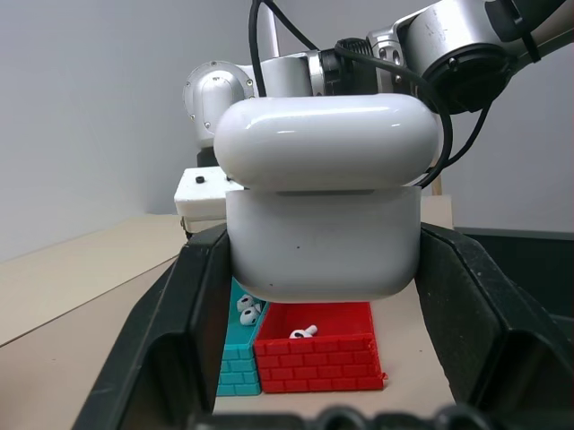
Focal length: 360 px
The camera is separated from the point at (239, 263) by 0.089 metres.
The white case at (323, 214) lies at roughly 0.085 metres from the camera.
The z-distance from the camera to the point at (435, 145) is 0.074 metres.
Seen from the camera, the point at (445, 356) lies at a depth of 0.075 metres.
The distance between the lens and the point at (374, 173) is 0.075 metres.
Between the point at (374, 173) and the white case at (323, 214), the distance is 0.016 metres.
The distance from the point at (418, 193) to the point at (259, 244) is 0.040 metres.
